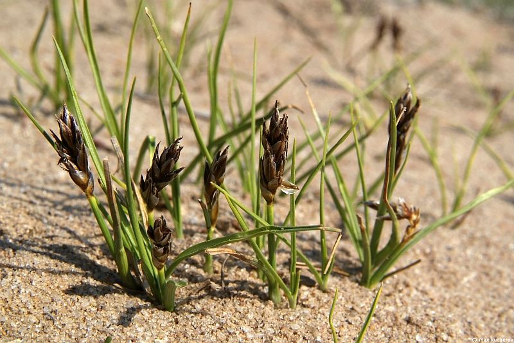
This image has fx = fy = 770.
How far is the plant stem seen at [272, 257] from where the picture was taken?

156 mm

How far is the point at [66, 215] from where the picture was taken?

180 mm

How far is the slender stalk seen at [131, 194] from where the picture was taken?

150 mm

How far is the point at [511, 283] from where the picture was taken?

197 mm

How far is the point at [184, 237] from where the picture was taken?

180 mm

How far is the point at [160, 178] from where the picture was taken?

139 mm

